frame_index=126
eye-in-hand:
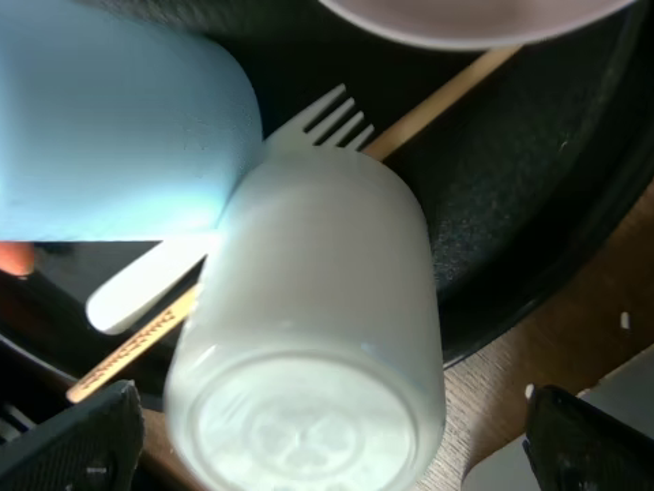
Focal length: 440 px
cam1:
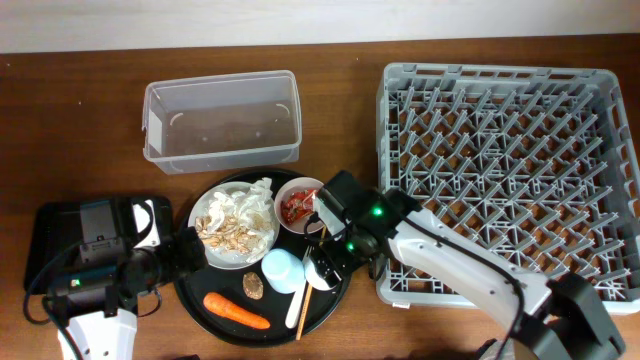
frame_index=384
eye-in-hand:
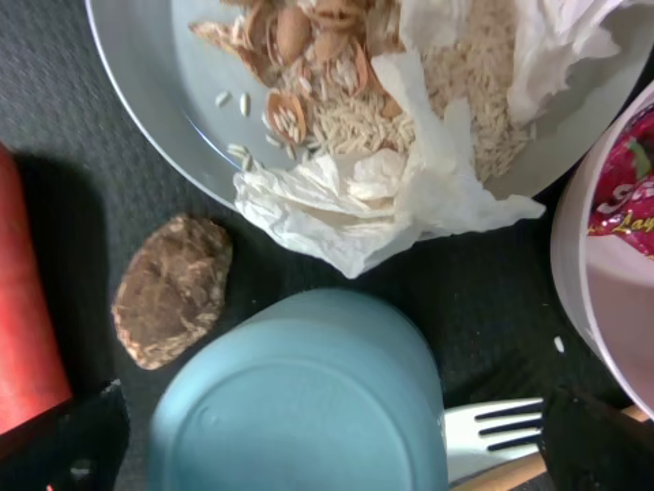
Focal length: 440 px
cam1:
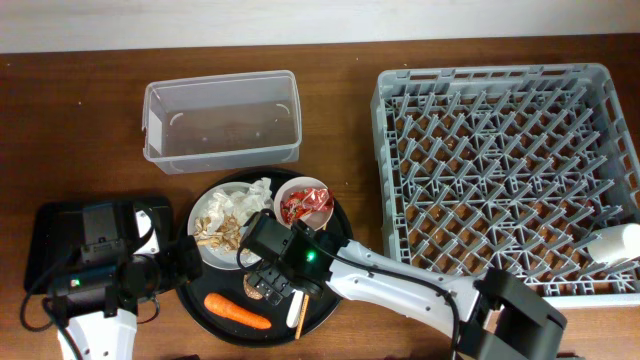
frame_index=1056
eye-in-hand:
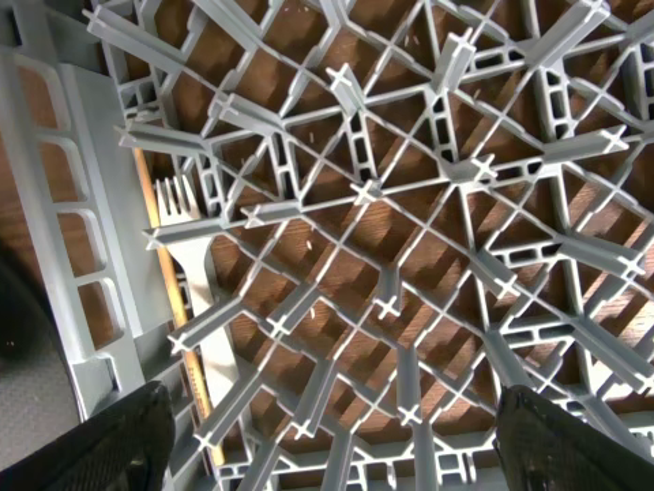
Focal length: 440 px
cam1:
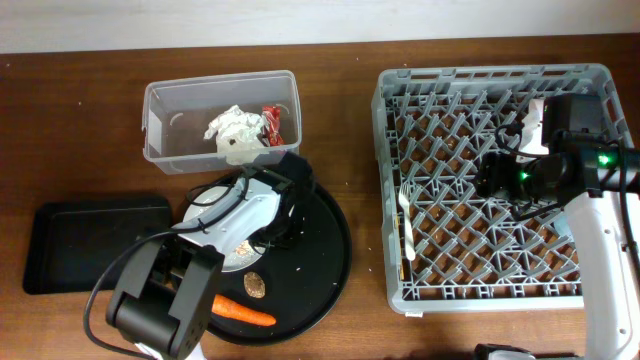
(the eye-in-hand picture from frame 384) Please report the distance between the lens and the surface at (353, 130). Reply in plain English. Approximately 6 in.
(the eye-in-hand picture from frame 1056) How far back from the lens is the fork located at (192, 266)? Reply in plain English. Its depth is about 11 in.
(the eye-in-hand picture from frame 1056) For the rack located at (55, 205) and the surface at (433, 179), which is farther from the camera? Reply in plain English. The surface at (433, 179), I'd say.
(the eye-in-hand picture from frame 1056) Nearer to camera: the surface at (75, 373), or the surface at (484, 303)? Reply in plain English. I'd say the surface at (75, 373).
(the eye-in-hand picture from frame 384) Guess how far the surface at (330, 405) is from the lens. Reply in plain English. About 3 in.
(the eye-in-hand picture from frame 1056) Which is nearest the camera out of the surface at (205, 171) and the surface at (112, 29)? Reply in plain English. The surface at (112, 29).
